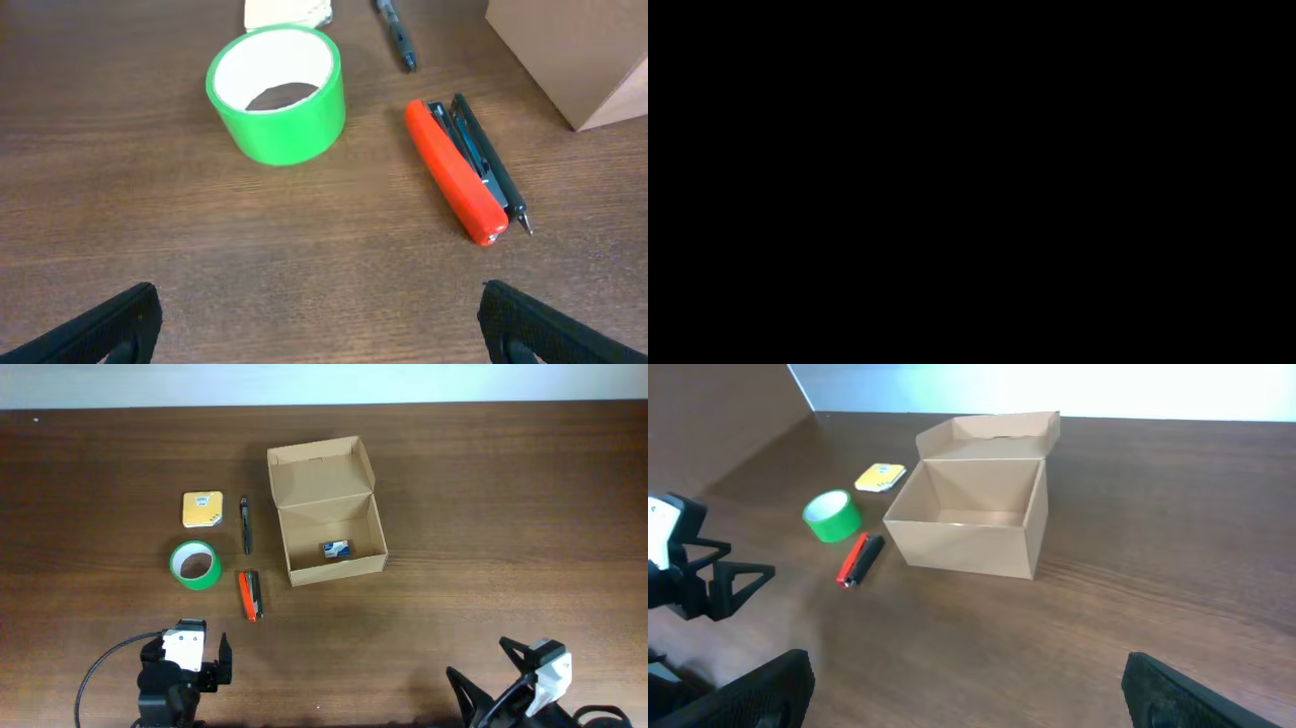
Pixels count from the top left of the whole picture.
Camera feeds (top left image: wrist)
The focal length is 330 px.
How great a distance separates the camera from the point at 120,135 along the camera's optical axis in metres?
0.27

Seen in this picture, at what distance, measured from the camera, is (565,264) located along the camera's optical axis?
0.587ft

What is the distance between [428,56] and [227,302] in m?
0.24

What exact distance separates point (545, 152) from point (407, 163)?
9.0 cm

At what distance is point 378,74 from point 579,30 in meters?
0.13

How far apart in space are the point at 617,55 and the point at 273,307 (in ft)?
0.77

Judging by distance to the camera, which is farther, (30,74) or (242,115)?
(30,74)

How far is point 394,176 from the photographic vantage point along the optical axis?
0.22m

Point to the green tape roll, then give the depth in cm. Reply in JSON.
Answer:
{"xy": [289, 125], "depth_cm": 19.8}

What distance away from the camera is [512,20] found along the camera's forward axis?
25.1cm

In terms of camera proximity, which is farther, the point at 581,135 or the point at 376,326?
the point at 581,135

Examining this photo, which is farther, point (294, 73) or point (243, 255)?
point (294, 73)

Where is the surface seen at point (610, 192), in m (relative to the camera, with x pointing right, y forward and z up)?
(0.171, 0.196, -0.006)

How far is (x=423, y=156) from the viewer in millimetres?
212

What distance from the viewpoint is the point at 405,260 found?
0.19 meters

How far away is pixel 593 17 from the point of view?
18.1 centimetres

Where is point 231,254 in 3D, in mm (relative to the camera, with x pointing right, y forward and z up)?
(-59, 205, -45)

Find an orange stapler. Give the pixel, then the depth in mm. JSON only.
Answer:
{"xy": [456, 172], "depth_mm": 191}

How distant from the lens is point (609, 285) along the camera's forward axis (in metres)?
0.17
